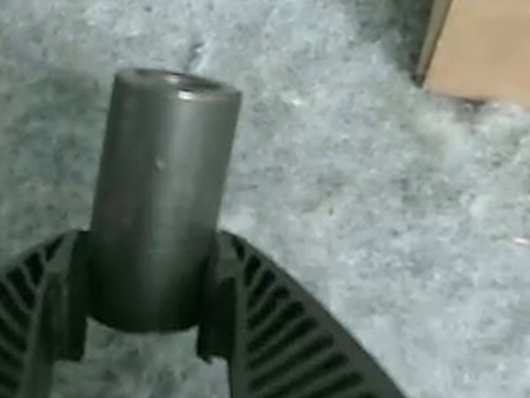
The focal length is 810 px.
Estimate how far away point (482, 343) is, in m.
0.152
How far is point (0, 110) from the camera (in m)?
0.187
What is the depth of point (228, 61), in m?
0.184
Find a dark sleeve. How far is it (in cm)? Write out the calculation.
Pixel: (162, 183)
Edges: (96, 191), (219, 214)
Apparent span = √((219 - 96)² + (214 - 191)²) = 125 px
Actual span ≈ 1.9 cm
Depth = focal length · actual span / apparent span = 810 · 1.9 / 125 = 12.3 cm
